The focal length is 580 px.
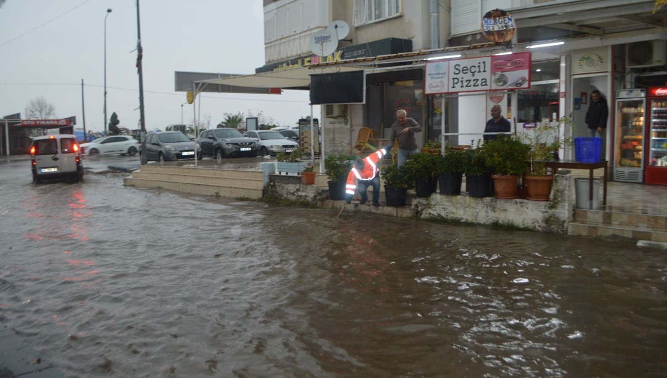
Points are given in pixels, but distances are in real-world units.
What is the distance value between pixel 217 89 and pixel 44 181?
30.2 ft

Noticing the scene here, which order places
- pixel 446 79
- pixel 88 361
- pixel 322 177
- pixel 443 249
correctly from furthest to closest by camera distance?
pixel 322 177 → pixel 446 79 → pixel 443 249 → pixel 88 361

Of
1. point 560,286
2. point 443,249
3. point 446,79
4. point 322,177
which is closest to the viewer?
point 560,286

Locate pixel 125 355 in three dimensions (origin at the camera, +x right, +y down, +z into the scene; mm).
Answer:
(-1874, 1505, 5199)

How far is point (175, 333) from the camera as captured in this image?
18.6 feet

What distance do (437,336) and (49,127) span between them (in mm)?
50473

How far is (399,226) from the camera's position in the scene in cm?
1044

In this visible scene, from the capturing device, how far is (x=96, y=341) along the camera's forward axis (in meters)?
5.59

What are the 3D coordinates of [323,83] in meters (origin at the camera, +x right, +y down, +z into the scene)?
(-0.22, -2.42, 13.23)

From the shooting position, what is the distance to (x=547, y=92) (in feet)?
48.8

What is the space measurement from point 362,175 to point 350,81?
8.17ft

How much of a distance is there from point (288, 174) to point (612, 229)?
7.85 metres

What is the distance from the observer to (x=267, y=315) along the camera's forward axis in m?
6.08

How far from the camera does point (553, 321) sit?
553 cm

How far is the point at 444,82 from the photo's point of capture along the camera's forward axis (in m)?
10.4

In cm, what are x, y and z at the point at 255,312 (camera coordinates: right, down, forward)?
(-83, 133, 620)

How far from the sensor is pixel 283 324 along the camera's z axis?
18.9ft

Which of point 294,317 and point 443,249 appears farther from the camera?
point 443,249

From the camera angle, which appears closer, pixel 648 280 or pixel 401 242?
pixel 648 280

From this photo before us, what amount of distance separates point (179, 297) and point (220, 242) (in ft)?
10.5

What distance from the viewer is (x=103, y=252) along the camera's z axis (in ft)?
31.8

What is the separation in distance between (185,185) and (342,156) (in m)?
7.74

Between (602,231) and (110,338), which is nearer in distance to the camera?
(110,338)
